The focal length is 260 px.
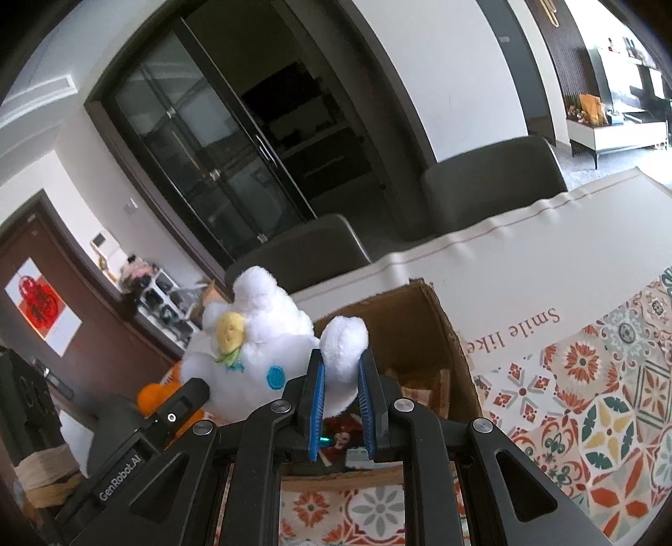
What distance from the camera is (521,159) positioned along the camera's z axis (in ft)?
1.403

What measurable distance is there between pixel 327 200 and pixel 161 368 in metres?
2.550

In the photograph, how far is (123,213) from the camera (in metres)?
1.283

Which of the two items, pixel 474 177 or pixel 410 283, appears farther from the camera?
pixel 474 177

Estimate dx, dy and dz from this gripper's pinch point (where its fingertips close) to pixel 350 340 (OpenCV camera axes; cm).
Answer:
(0.4, -1.4, -1.7)

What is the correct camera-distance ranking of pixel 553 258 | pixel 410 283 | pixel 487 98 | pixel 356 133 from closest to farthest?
pixel 410 283 → pixel 553 258 → pixel 487 98 → pixel 356 133

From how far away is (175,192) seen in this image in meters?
1.323

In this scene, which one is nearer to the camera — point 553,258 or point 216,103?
point 553,258

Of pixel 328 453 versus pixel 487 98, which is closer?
pixel 328 453

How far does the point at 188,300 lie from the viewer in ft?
5.170

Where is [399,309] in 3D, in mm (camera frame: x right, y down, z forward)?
(57, 19, 242)

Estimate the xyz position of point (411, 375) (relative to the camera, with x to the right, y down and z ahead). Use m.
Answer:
(0.092, 0.110, 0.311)

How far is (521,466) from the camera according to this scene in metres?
0.045

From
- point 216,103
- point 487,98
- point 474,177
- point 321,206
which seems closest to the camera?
point 474,177

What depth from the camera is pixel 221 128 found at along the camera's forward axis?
1.103 metres

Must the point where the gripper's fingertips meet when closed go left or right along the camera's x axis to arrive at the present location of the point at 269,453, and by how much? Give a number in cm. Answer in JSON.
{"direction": "left", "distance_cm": 2.0}

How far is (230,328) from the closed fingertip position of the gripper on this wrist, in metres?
0.066

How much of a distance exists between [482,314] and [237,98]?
1414 mm

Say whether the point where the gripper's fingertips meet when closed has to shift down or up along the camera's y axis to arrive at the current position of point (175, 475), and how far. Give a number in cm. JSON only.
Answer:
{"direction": "down", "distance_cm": 1.6}

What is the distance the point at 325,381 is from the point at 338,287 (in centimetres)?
43.2

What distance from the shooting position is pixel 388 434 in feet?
0.226

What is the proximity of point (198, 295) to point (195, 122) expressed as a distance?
1.113 m

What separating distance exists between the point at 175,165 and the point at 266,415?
1711 mm

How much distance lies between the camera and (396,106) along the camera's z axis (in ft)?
3.426

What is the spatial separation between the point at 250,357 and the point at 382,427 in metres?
0.092

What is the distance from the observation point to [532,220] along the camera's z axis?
392mm

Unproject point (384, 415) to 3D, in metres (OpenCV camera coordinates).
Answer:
(0.014, 0.040, 0.074)
